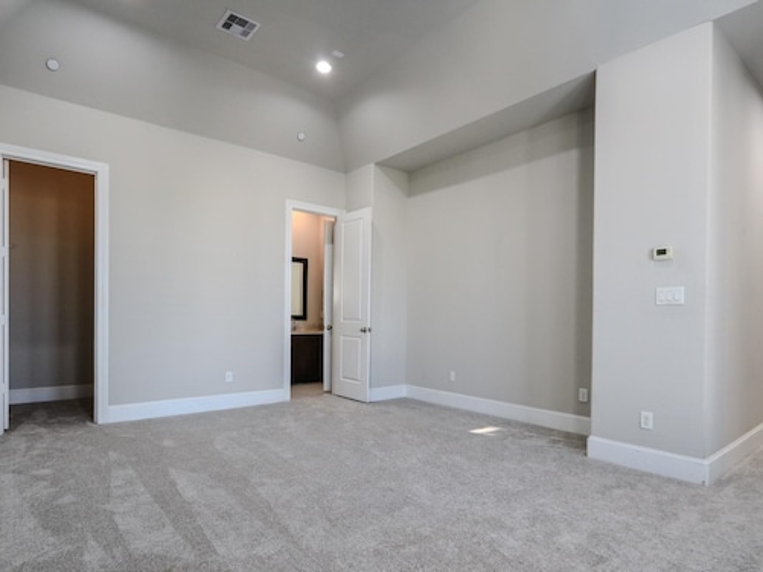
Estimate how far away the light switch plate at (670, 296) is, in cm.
298.8
